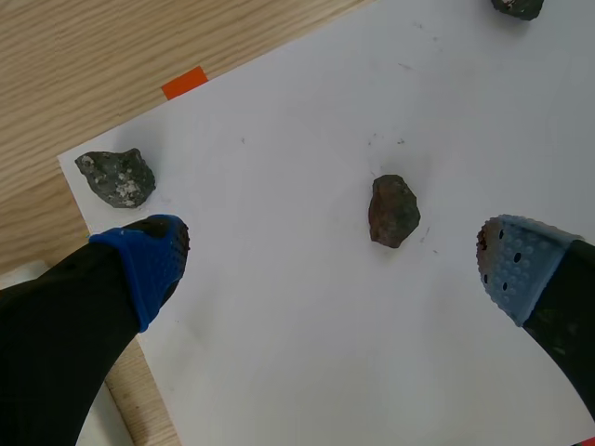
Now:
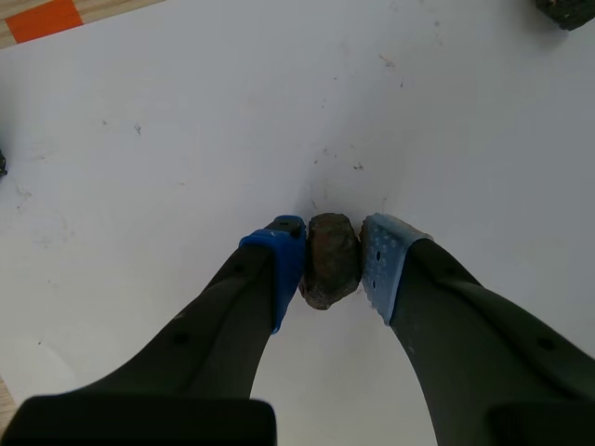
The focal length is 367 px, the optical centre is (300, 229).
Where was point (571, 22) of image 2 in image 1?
[527, 14]
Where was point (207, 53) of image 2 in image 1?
[286, 84]
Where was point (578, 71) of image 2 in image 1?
[545, 47]
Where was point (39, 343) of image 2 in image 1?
[174, 319]
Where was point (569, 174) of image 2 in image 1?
[564, 119]
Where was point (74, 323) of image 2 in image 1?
[201, 298]
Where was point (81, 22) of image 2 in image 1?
[207, 80]
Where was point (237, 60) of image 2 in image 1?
[306, 85]
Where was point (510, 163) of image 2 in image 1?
[515, 119]
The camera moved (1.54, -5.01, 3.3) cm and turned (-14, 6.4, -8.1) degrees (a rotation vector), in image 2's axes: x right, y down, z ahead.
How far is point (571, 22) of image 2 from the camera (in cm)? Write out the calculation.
Same point in image 1: (527, 14)
Lens distortion: small
Corrected for the turn = (527, 14) rotated by (14, -6.4, 8.1) degrees = (545, -68)
Disparity in y = -68 - 22 = -90 px
Pixels from centre = -68 - 229 = -297 px
Depth = (focal length * move down - pixels from centre * move ahead) / disparity = (367 * (-5.01) - (-297) * 3.3) / (-90) = (-1838.67 - (-980.1)) / (-90) = -858.57 / (-90) = 9.5 cm
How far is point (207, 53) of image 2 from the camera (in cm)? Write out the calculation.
Same point in image 1: (286, 84)
Lens distortion: small
Corrected for the turn = (286, 84) rotated by (14, -6.4, 8.1) degrees = (270, -39)
Disparity in y = -39 - 53 = -92 px
Pixels from centre = -39 - 229 = -268 px
Depth = (focal length * move down - pixels from centre * move ahead) / disparity = (367 * (-5.01) - (-268) * 3.3) / (-92) = (-1838.67 - (-884.4)) / (-92) = -954.27 / (-92) = 10.4 cm
